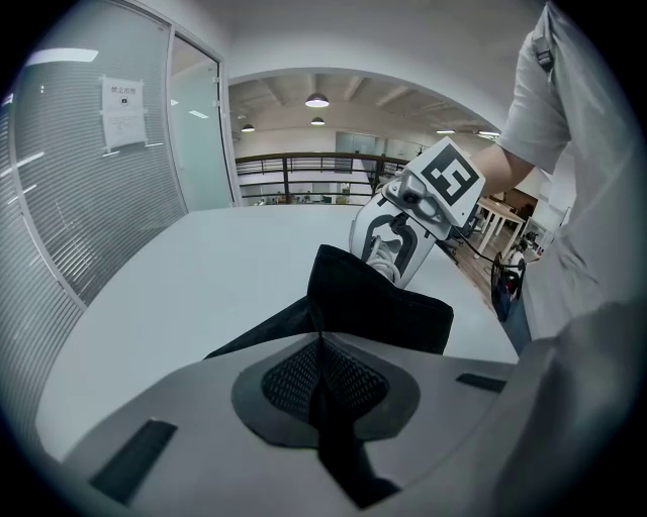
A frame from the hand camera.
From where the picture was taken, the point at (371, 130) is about 421.8 centimetres away.
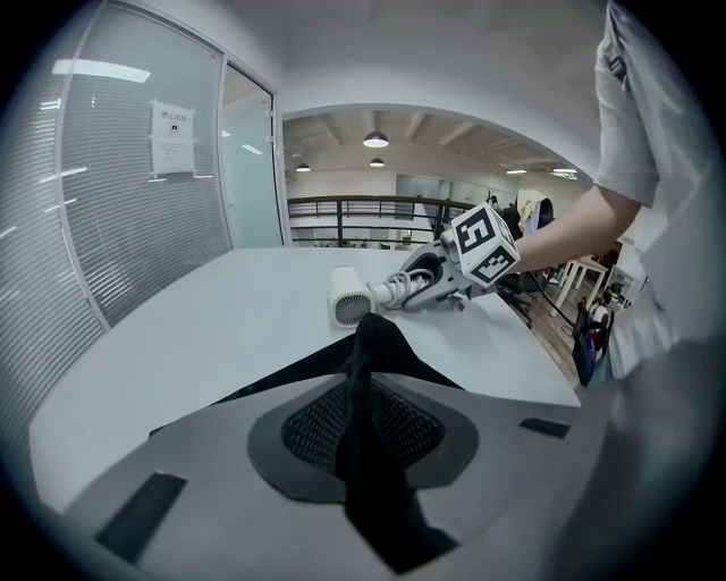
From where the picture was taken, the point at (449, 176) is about 448.2 centimetres away.
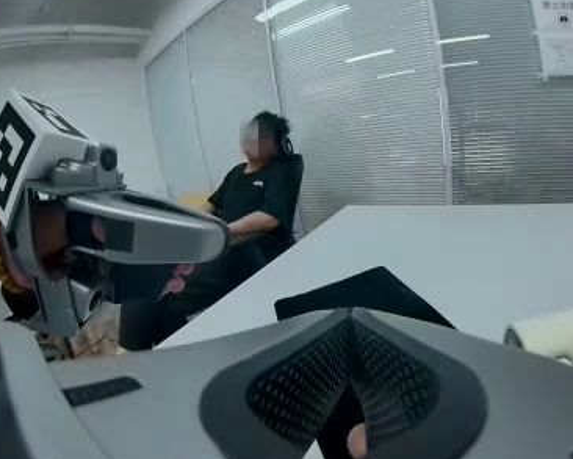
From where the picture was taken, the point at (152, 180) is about 313.0 centimetres away.
